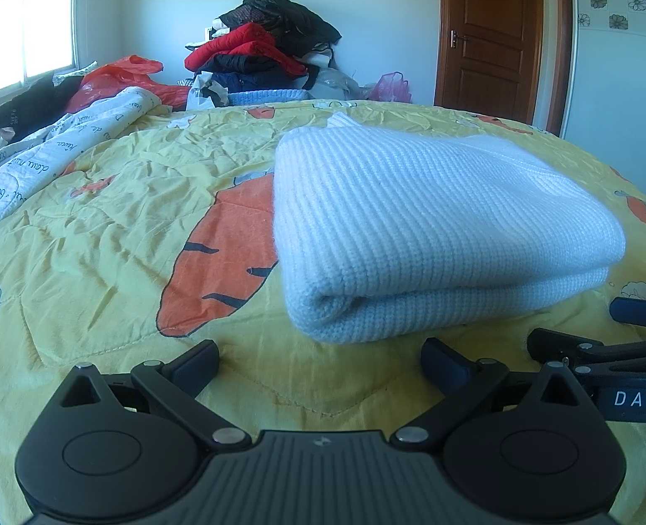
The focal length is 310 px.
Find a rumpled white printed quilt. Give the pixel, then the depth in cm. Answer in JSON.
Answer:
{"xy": [70, 133], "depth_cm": 38.6}

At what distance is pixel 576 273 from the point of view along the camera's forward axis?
0.149 metres

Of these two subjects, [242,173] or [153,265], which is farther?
[242,173]

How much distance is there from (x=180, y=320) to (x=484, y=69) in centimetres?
263.5

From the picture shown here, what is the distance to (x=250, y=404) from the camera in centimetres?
12.1

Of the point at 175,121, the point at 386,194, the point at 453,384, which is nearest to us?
the point at 453,384

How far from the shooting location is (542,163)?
206 millimetres

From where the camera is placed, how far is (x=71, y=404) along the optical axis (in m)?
0.062

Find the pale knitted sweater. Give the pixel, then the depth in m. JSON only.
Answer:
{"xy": [429, 224], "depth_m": 0.135}

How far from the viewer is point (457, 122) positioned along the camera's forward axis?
1.920ft

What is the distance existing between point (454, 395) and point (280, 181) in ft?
0.532

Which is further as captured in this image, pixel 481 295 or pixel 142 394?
pixel 481 295

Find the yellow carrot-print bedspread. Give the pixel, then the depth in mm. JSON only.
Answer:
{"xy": [129, 224], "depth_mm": 230}

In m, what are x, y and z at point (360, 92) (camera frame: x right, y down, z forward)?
(0.248, -1.128, 1.850)

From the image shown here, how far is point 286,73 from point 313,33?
0.501 m

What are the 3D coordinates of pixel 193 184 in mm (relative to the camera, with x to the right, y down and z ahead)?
(-131, -79, 291)

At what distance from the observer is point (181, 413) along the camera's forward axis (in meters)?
0.066

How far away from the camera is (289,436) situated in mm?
60

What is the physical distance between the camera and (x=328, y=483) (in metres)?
0.046

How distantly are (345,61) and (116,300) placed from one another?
2.389m

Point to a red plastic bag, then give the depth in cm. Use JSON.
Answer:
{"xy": [120, 76], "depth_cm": 69.5}
